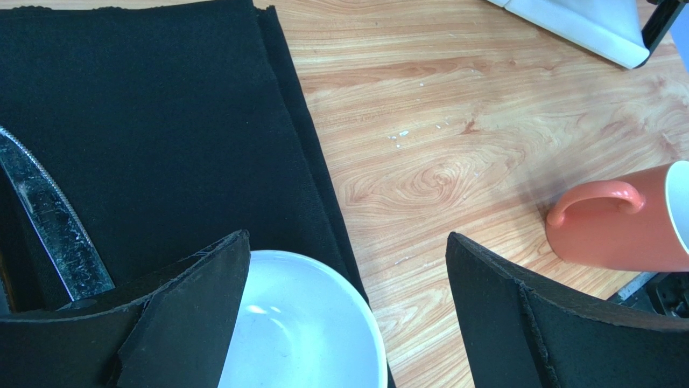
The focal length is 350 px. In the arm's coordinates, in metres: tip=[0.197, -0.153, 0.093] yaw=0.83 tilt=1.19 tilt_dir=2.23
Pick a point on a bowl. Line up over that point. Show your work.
Bowl: at (323, 307)
Spot straight below the gripper: (298, 258)
Offset right in the image ≈ 0.006 m
Offset up in the image ≈ -0.029 m
Image right, in the arm's axes = (cos(yaw), sin(yaw)) = (cos(0.83), sin(0.83)) = (0.675, 0.738)
Image up, in the arm's axes = (-sin(yaw), cos(yaw)) = (-0.738, 0.675)
Move = offset right × image right + offset up × image up = 0.006 × (0.675, 0.738) + (-0.029) × (-0.738, 0.675) = (0.025, -0.015) m
Target = tip + move = (0.197, -0.153) + (0.025, -0.015) = (0.222, -0.168) m
Distance to move = √(0.025² + (-0.015)²) = 0.029 m
Lined up to begin with (within 0.02 m)? 0.029 ≥ 0.02, so no
